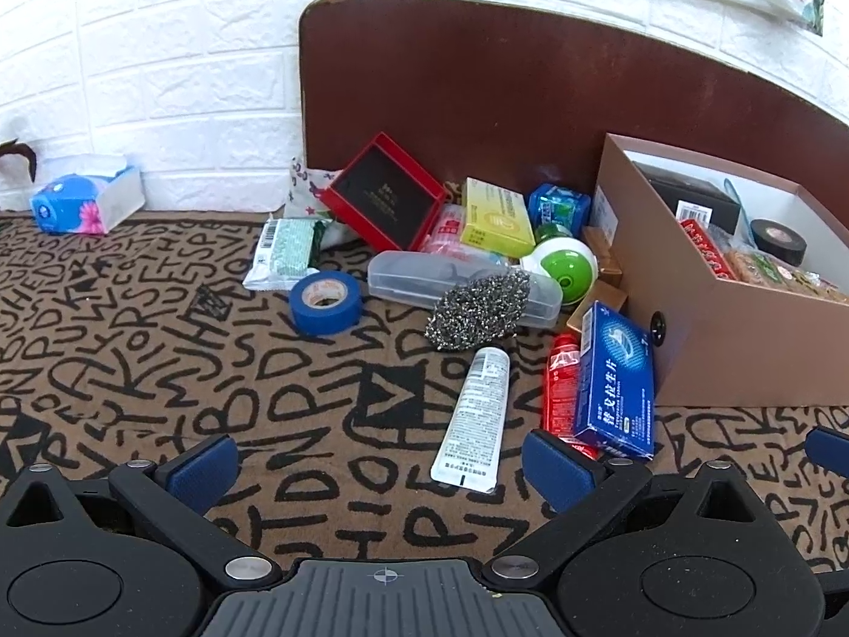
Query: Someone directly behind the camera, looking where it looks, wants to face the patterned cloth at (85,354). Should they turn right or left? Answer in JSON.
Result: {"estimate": "left"}
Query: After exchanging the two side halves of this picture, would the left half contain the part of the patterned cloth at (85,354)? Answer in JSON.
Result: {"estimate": "no"}
